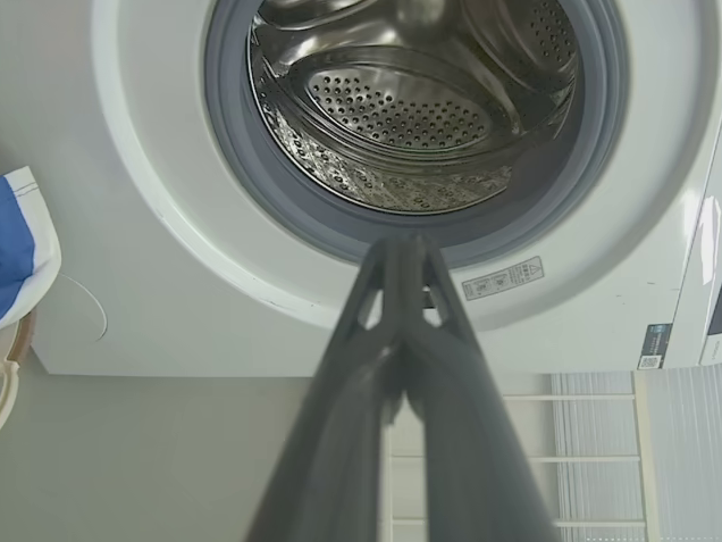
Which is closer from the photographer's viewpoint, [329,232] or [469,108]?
[329,232]

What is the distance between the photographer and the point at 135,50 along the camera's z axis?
44.6 centimetres

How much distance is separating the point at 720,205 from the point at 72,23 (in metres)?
0.54

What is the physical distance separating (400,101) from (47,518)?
0.71m

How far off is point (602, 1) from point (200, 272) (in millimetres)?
427

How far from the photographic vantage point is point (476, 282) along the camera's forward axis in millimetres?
546

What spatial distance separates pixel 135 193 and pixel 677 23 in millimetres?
467

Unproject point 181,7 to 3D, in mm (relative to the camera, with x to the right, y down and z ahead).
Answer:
(-137, -200, 421)

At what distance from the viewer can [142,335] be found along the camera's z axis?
0.64 metres

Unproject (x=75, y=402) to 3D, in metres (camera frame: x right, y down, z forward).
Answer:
(-0.373, 0.171, 0.794)

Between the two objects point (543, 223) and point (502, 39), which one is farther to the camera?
point (502, 39)

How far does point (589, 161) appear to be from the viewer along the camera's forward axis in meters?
0.45

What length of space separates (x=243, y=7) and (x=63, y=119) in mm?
182

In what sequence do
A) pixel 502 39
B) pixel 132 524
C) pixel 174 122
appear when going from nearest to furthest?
1. pixel 174 122
2. pixel 502 39
3. pixel 132 524

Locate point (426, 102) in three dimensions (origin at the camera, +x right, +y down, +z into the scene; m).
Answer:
(0.095, -0.250, 0.808)

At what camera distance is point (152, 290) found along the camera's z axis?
0.59m

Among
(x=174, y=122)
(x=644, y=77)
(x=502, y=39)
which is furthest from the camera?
(x=502, y=39)

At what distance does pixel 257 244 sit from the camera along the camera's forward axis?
0.56 metres

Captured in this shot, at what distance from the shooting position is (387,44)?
0.77 m

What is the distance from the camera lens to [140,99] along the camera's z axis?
47.2cm

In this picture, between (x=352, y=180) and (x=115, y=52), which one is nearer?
(x=115, y=52)

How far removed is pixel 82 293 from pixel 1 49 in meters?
0.25

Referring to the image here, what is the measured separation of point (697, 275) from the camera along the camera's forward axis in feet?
1.61
